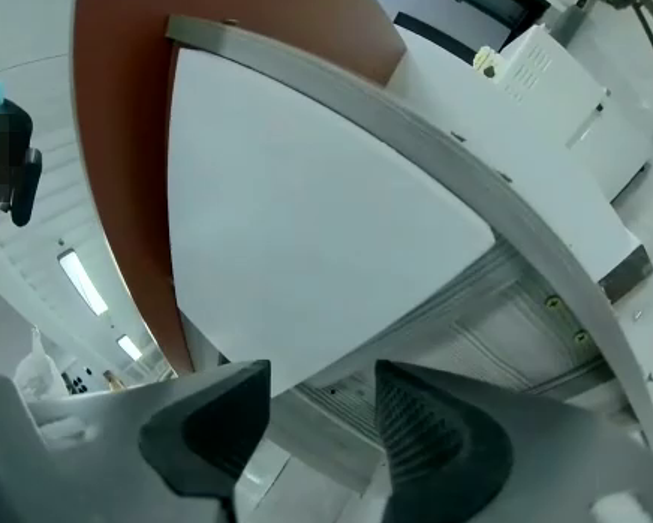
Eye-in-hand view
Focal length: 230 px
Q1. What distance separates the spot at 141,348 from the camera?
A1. Approx. 3630 mm

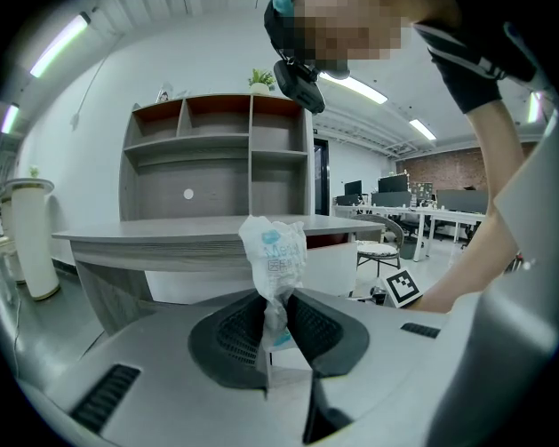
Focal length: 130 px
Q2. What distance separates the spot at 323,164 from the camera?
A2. Approx. 3947 mm

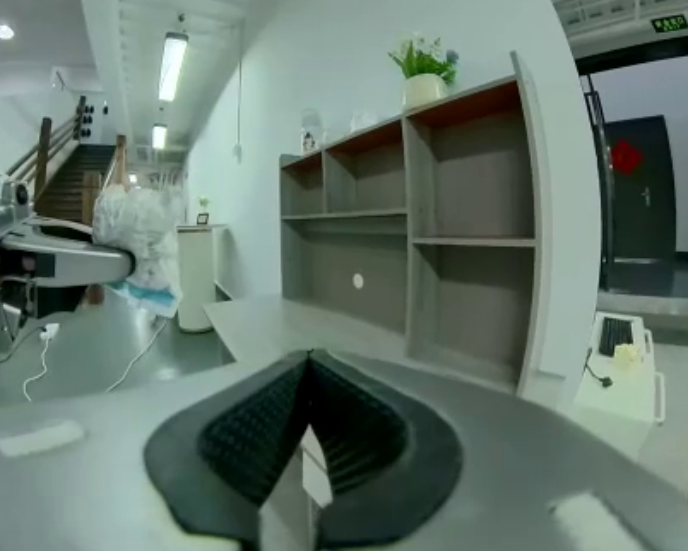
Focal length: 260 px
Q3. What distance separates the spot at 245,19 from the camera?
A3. Approx. 1429 mm

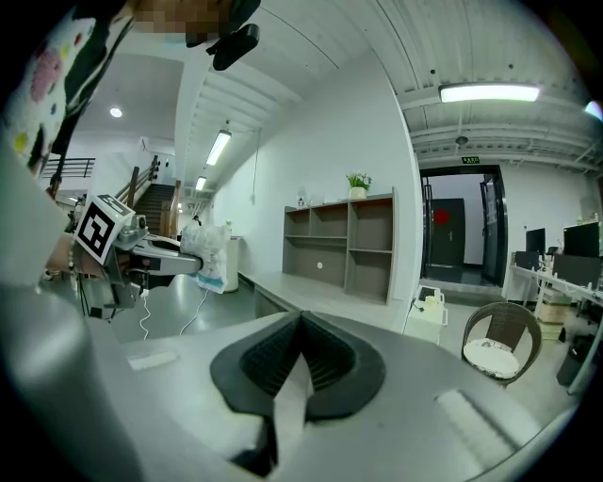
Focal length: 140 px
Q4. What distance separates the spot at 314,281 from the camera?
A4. Approx. 1054 mm

